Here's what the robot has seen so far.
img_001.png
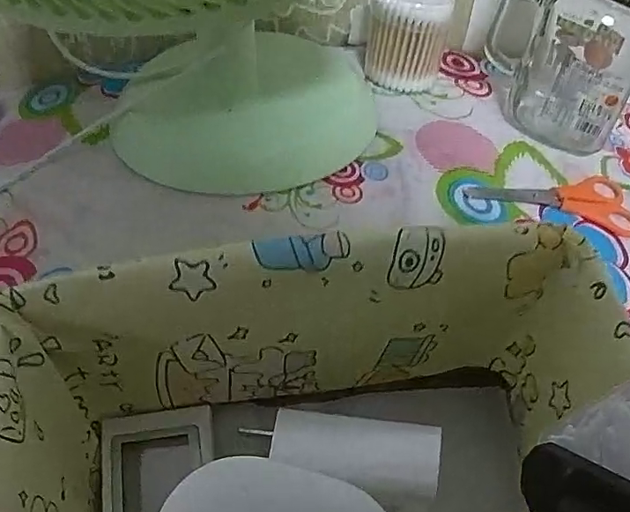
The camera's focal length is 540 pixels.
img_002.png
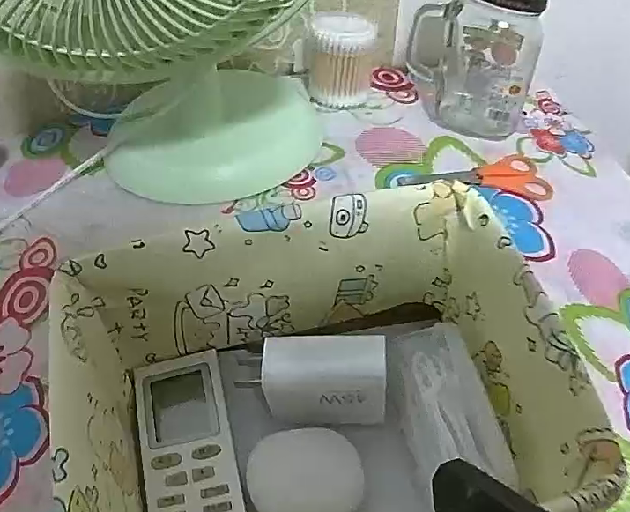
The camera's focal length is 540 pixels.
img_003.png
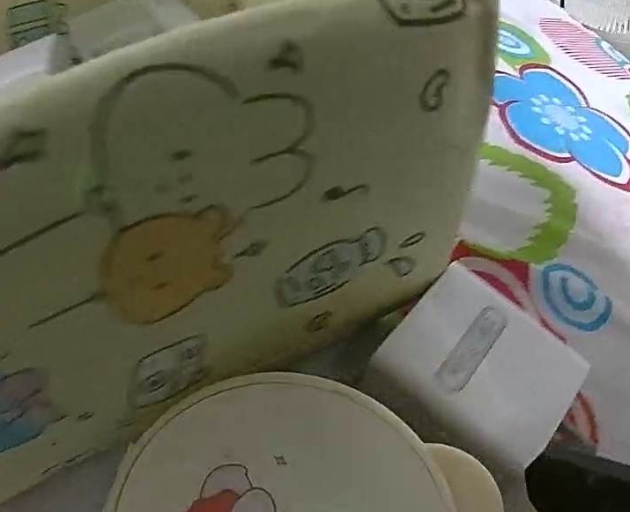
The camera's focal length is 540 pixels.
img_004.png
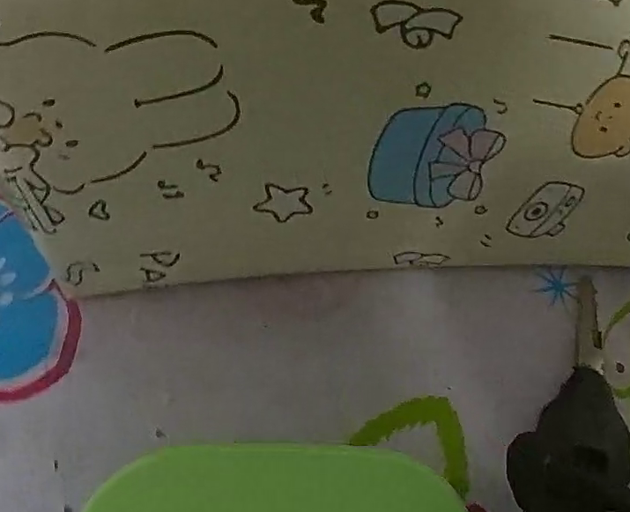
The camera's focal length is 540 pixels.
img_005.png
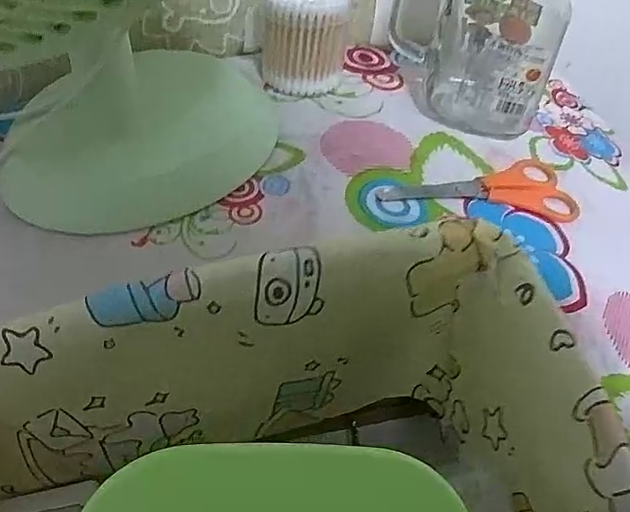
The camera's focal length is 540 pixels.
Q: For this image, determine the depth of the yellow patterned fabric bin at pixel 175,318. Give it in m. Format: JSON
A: {"result_m": 0.13}
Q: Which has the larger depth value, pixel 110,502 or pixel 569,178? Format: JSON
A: {"result": "pixel 569,178"}
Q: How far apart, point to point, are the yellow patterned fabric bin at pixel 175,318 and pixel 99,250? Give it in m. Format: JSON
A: {"result_m": 0.16}
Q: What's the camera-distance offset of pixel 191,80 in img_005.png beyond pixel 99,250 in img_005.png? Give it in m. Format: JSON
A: {"result_m": 0.07}
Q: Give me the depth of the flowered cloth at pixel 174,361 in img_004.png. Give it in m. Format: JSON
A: {"result_m": 0.14}
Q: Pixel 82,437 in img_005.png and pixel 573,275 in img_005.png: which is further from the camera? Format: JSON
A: {"result": "pixel 573,275 in img_005.png"}
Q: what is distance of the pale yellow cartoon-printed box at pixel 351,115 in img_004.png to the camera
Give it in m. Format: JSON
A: {"result_m": 0.11}
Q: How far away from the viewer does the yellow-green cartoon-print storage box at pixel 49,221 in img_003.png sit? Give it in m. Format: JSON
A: {"result_m": 0.06}
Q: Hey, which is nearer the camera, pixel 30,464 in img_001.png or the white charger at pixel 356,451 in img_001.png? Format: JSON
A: {"result": "pixel 30,464 in img_001.png"}
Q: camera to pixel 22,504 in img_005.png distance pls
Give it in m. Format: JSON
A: {"result_m": 0.15}
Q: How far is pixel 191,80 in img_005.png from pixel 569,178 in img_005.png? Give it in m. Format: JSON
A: {"result_m": 0.25}
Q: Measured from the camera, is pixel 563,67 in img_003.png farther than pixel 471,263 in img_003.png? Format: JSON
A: {"result": true}
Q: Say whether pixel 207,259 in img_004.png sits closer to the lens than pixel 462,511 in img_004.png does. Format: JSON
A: {"result": false}
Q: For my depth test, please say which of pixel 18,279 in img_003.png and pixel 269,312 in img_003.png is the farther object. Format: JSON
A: {"result": "pixel 269,312 in img_003.png"}
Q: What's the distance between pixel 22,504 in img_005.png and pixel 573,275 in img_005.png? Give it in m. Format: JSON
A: {"result_m": 0.28}
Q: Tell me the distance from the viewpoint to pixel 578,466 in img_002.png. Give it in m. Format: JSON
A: {"result_m": 0.18}
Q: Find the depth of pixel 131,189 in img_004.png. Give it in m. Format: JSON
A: {"result_m": 0.12}
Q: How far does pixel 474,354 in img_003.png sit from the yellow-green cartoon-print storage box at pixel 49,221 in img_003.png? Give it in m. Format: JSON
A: {"result_m": 0.10}
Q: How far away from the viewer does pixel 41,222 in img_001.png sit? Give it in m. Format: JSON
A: {"result_m": 0.29}
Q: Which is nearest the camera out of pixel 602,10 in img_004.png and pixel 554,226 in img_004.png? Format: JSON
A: {"result": "pixel 602,10 in img_004.png"}
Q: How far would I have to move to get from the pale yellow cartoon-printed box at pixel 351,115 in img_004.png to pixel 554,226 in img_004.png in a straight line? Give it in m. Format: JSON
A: {"result_m": 0.07}
